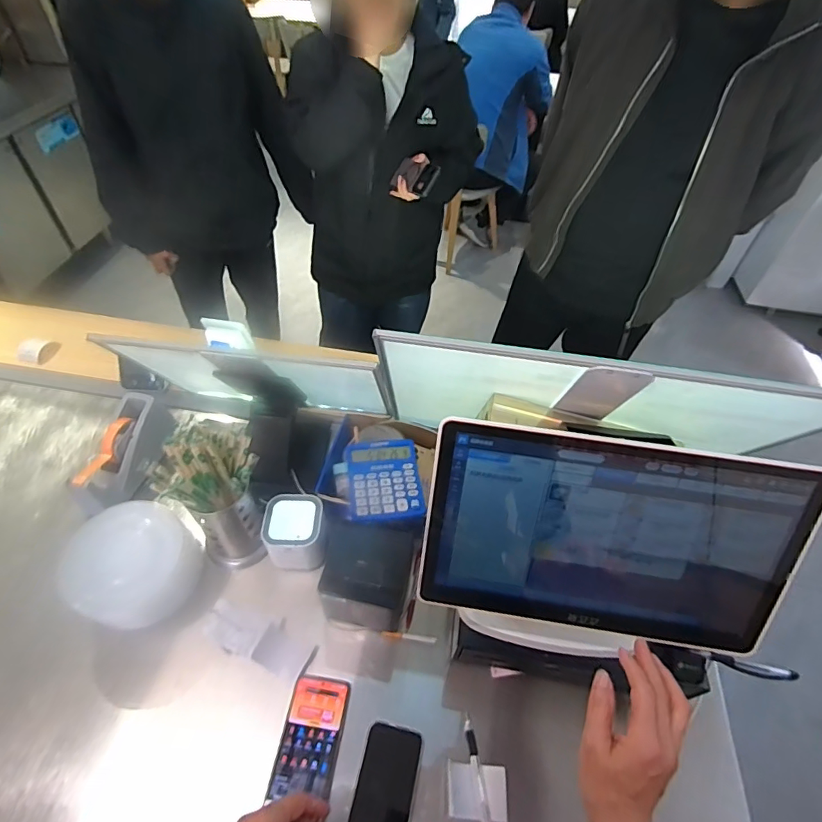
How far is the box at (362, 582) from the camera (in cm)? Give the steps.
Edge pixels: (377, 524), (360, 628)
Physical size ~ 16.2 cm
Apparent size = sqrt((377 - 360)**2 + (628 - 524)**2) = 105 px
Focal length ~ 470 px
Depth = focal length * physical size / apparent size = 470 * 16.2 / 105 = 72.5 cm
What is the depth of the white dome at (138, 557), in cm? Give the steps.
Edge pixels: (58, 565), (202, 565)
Physical size ~ 22.3 cm
Apparent size = 202 - 58 = 144 px
Depth = focal length * physical size / apparent size = 470 * 22.3 / 144 = 72.8 cm
